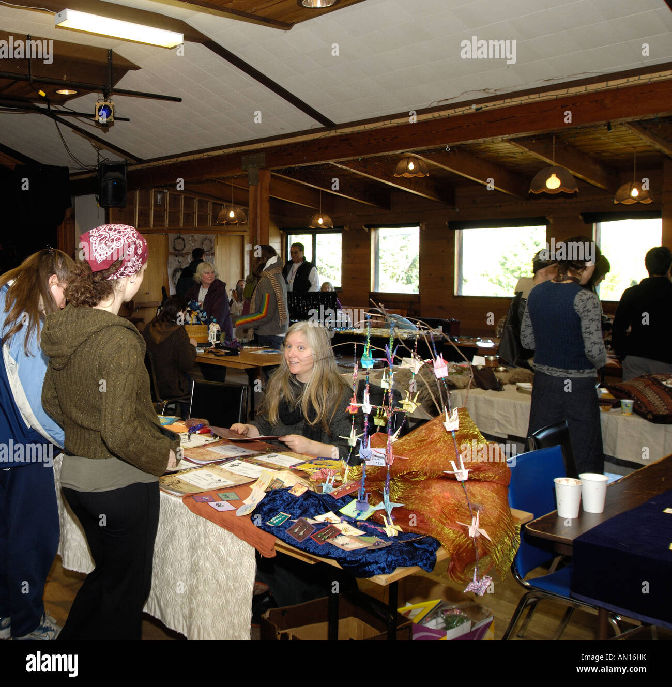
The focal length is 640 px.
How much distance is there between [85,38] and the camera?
21.8 feet

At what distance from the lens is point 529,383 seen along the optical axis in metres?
4.73

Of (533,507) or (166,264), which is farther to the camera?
(166,264)

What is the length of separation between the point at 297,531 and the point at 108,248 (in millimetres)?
1015

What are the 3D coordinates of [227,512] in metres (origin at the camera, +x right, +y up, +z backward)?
(-0.36, -0.57, -2.15)

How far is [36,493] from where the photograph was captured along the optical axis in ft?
8.31

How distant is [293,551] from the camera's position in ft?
6.25

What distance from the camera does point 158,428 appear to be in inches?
80.8

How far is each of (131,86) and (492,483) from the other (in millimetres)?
6956

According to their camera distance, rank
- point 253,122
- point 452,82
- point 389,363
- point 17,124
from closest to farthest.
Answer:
point 389,363, point 452,82, point 253,122, point 17,124

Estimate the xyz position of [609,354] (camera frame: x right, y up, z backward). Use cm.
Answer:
(264, -11, -617)

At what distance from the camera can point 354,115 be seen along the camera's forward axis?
6727 mm

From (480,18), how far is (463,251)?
24.5ft

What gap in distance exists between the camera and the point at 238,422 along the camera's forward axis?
11.5 feet

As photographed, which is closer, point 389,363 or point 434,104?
point 389,363

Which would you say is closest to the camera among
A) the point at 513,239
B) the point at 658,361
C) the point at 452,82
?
the point at 658,361

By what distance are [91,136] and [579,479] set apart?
360 inches

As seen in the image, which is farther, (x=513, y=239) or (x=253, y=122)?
(x=513, y=239)

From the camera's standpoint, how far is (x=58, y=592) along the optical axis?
310 cm

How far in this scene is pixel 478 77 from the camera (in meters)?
5.47

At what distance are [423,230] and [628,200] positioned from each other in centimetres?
516

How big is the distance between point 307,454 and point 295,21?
3983 millimetres

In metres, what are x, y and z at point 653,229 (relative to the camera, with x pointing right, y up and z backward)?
(4.84, 1.74, -9.75)
